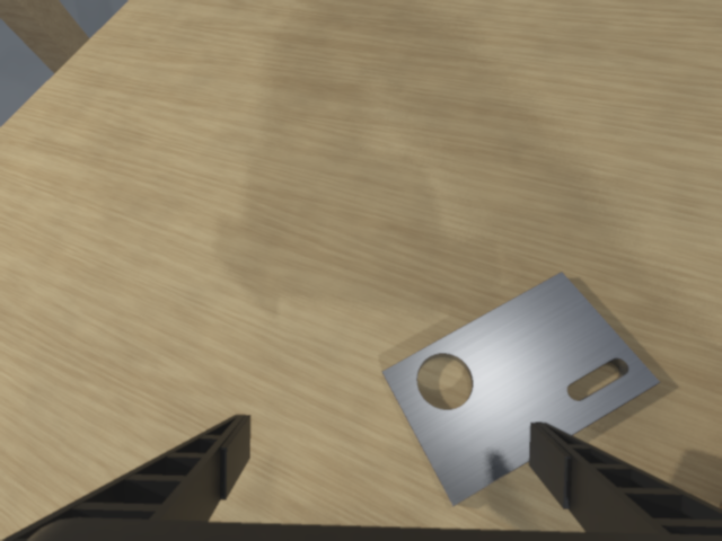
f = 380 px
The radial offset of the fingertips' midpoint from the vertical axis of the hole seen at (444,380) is 3.9 cm.
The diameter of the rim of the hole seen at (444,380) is 2.9 cm.
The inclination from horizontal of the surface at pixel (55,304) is 0 deg.
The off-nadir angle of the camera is 27 deg.
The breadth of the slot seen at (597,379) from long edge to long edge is 0.9 cm.
